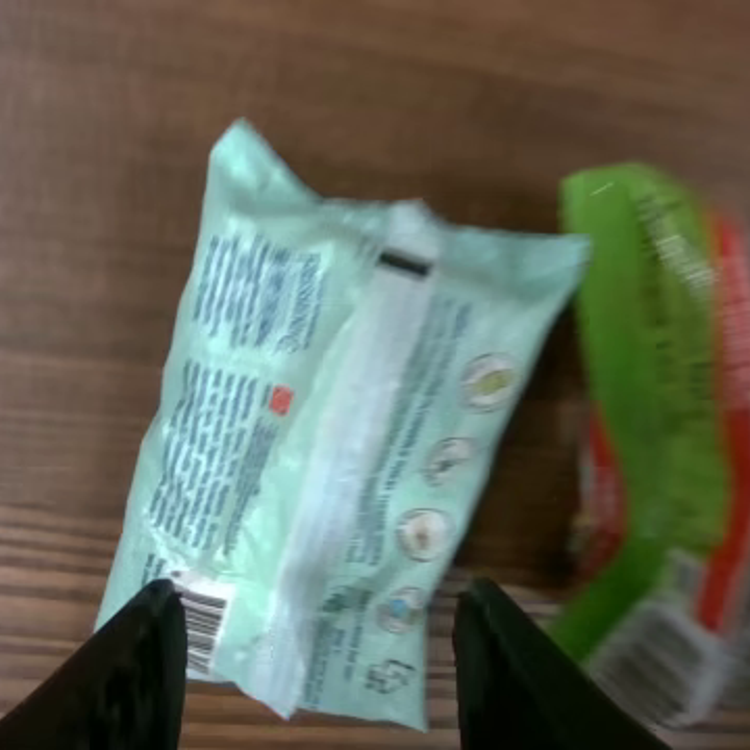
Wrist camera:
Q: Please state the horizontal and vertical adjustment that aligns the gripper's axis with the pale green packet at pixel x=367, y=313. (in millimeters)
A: 9 mm to the right / 25 mm up
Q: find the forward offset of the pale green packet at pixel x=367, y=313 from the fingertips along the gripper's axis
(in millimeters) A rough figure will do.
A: 54 mm
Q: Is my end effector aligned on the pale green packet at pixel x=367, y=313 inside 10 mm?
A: no
